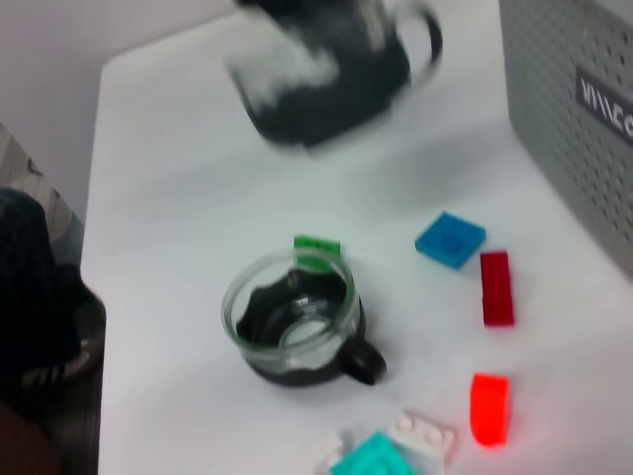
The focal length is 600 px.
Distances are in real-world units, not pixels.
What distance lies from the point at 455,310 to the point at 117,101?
470 millimetres

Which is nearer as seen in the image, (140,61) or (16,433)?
(140,61)

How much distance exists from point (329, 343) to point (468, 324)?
0.283 ft

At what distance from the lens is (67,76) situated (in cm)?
75.2

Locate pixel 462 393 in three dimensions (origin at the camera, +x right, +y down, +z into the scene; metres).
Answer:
(0.073, 0.080, 0.314)

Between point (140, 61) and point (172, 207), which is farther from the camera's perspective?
point (140, 61)

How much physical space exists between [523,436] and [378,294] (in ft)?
0.395

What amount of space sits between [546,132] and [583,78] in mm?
72

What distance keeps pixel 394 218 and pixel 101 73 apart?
0.467 m

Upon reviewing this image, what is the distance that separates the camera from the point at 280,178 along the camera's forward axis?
0.483m

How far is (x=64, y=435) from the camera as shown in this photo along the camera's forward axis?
1311mm

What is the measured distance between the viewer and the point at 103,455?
13.74 inches

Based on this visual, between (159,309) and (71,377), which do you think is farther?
(71,377)

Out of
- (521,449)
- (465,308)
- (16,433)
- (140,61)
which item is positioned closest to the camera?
(521,449)

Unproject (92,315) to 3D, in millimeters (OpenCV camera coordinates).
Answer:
(-574, 186, 1506)

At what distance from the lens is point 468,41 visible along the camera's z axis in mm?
542

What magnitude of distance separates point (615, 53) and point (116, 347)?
0.339 m

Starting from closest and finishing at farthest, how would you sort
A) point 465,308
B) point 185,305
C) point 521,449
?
1. point 521,449
2. point 465,308
3. point 185,305

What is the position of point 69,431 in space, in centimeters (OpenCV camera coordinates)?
(-55.0, 41.6, 131.6)

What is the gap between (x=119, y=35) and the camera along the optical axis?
0.728m

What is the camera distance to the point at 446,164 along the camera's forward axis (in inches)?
17.27

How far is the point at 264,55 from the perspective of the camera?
0.621 metres

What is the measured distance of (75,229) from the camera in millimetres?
1751
